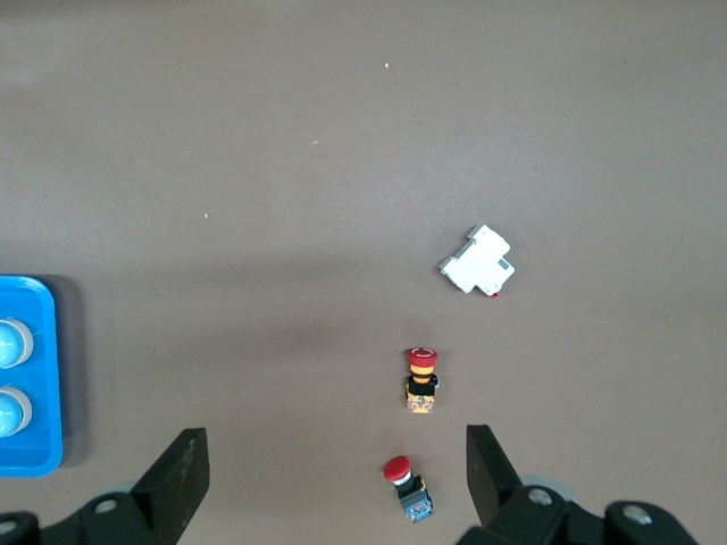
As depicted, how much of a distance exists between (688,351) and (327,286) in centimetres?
48.1

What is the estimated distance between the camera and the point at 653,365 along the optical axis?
0.574 meters

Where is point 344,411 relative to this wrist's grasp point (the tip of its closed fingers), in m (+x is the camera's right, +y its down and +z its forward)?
(-0.018, 0.124, 0.424)

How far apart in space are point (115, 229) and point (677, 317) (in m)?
0.738

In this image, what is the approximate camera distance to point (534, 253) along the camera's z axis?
56.1 cm

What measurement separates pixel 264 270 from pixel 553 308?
0.378 m

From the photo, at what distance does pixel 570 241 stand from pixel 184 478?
54.2 cm

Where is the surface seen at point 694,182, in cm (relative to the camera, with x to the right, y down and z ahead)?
(41.3, -11.6, 54.7)

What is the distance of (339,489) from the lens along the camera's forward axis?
0.600 m

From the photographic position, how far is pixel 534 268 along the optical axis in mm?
563

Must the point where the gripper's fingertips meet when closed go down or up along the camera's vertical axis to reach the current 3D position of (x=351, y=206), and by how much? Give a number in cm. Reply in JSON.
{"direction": "up", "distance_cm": 14.6}

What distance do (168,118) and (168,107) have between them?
0.045ft

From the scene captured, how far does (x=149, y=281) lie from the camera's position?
0.571 metres

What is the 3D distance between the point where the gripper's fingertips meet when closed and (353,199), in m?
0.422

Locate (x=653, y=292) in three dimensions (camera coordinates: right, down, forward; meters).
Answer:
(0.372, 0.023, 0.564)

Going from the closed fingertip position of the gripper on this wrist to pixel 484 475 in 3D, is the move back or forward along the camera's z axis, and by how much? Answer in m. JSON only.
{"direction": "back", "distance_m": 0.039}

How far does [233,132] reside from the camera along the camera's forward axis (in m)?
0.548

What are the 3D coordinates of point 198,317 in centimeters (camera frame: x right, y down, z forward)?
(-22.0, 5.7, 57.5)

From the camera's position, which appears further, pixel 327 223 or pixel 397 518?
pixel 397 518

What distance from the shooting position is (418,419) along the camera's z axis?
58.7cm

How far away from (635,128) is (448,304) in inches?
12.57

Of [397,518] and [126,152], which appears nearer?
[126,152]

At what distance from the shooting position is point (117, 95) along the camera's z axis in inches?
21.45

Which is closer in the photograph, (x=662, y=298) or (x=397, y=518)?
(x=662, y=298)

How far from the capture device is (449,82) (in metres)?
0.539
